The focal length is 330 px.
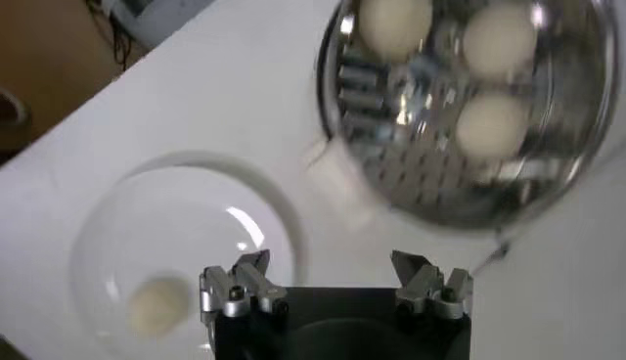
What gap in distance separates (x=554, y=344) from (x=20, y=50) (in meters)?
1.693

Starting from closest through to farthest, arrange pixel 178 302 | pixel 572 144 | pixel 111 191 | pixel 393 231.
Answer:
1. pixel 572 144
2. pixel 111 191
3. pixel 178 302
4. pixel 393 231

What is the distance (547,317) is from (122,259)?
2.393 feet

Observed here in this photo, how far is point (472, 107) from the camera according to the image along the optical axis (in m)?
0.360

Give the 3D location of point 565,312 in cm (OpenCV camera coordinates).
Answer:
(46.3, 23.9, 59.7)

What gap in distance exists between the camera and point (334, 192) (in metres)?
0.509

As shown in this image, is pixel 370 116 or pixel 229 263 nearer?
pixel 370 116

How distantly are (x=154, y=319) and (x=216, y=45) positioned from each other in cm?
40.4

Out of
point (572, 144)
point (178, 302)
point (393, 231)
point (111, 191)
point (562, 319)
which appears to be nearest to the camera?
point (572, 144)

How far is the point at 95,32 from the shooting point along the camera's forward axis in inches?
43.07

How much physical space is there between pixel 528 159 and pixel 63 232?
60.6 centimetres

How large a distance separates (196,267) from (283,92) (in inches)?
11.43

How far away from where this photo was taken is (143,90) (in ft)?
1.473

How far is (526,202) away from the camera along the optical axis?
1.088ft

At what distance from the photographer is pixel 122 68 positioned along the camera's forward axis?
1.114 meters

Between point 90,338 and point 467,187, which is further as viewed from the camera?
point 90,338

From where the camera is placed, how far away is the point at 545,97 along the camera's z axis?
36.5 cm

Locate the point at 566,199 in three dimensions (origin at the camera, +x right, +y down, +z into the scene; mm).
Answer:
(451, 27, 579)

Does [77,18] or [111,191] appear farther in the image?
[77,18]

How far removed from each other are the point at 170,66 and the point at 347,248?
378 mm

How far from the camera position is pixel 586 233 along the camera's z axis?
581mm

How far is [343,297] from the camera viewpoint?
0.522ft

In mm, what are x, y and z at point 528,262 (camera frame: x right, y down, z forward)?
(379, 141, 575)
